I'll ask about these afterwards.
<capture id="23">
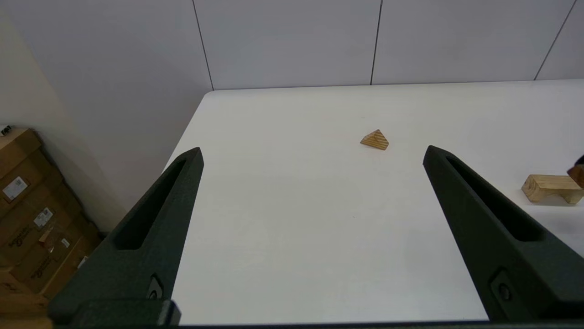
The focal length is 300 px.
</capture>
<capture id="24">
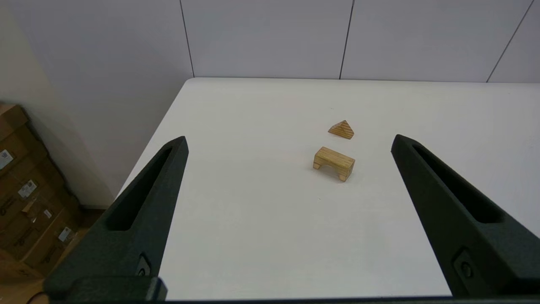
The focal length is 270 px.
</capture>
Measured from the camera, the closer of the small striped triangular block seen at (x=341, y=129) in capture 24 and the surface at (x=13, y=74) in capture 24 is the small striped triangular block seen at (x=341, y=129) in capture 24.
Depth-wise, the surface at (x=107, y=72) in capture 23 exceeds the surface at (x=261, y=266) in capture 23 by 33.8 cm.
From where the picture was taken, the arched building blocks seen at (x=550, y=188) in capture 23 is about 40.1 cm away.
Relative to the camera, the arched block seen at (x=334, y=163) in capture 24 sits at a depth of 44.0 cm.
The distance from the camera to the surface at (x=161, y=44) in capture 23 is 65.7 cm.
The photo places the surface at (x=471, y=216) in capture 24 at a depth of 7.6 cm.
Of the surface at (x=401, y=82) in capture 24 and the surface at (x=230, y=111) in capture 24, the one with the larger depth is the surface at (x=401, y=82) in capture 24.
